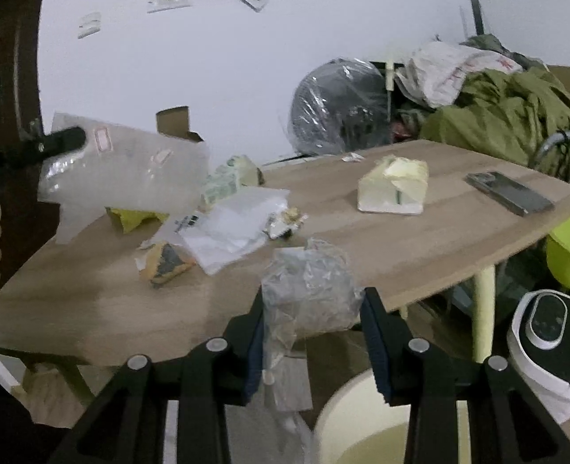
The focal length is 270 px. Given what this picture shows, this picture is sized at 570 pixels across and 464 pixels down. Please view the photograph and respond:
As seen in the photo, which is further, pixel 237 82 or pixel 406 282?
pixel 237 82

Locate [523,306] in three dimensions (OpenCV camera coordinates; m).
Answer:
(0.646, 0.219, 0.513)

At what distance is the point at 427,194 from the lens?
0.386 metres

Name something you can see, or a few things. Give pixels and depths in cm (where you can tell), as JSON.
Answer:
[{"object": "white appliance", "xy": [565, 346]}, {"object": "cream bucket", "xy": [356, 449], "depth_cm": 25.2}, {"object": "phone", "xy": [509, 193], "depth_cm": 29.9}, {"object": "table", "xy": [401, 262], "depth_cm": 25.9}, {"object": "torn brown scrap", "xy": [166, 262], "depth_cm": 29.3}, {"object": "tissue pack", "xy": [394, 186], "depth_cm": 33.5}]

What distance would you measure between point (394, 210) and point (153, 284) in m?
0.335

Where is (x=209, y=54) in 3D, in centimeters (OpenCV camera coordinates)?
(-28.0, -60.2, 76.8)

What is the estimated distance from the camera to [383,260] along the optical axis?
0.269m

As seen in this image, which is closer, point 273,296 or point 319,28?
point 273,296

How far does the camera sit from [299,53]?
0.873 m

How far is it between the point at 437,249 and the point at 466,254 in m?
0.034

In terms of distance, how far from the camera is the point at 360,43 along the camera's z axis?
0.938m

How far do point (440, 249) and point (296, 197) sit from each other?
288 millimetres

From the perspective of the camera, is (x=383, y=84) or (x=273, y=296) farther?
(x=383, y=84)

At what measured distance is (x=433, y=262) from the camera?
0.244m

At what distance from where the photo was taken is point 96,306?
28.4cm

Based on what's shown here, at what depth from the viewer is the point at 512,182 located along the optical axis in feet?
1.076

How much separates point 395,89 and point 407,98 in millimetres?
61

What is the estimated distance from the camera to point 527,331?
436 millimetres
